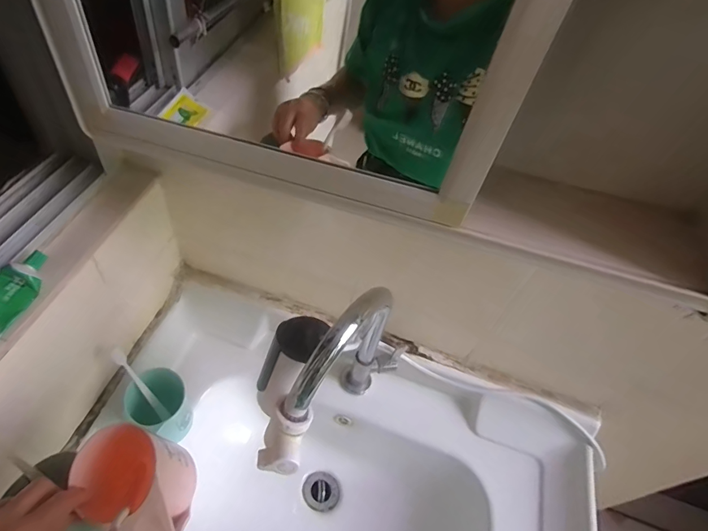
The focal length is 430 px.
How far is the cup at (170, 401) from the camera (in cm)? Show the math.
Endpoints: (164, 367), (164, 438)
True size ~ 10.4 cm
Size in pixels = 438 - 367 = 71 px
Depth = focal length * true size / size in pixels = 430 * 10.4 / 71 = 63.0 cm
